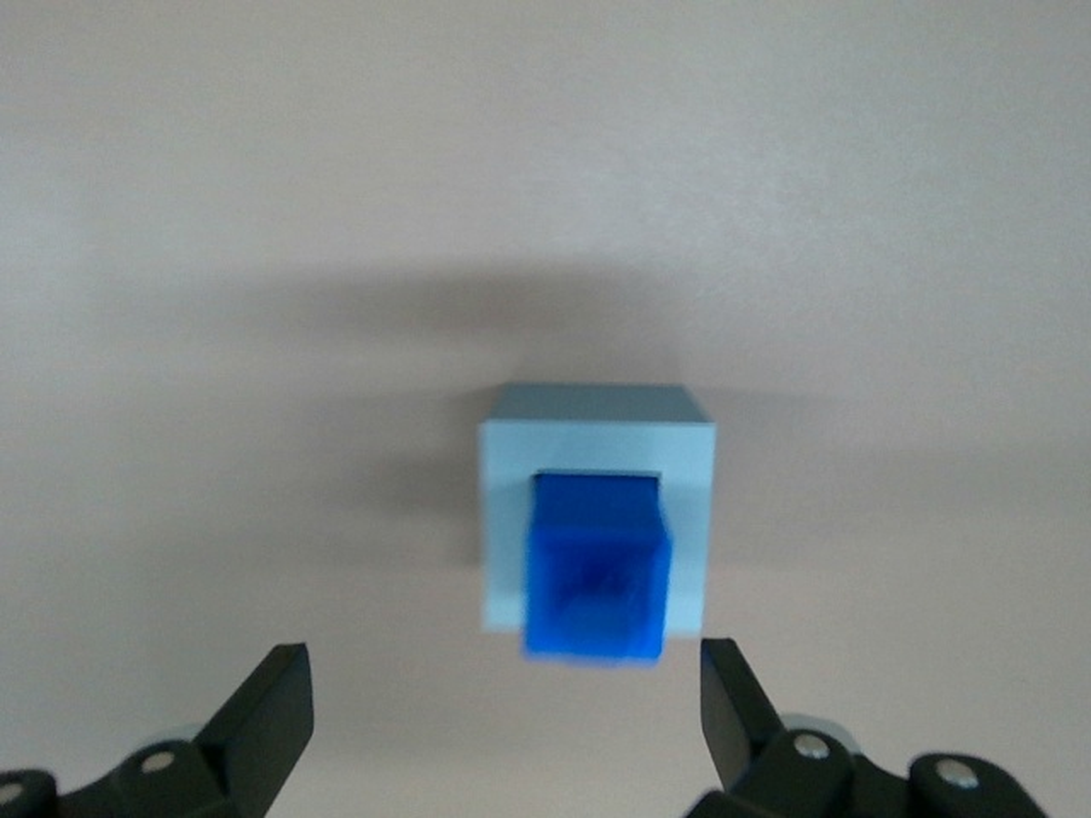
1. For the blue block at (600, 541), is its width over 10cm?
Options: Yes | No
No
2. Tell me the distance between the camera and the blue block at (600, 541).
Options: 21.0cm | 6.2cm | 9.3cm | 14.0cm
21.0cm
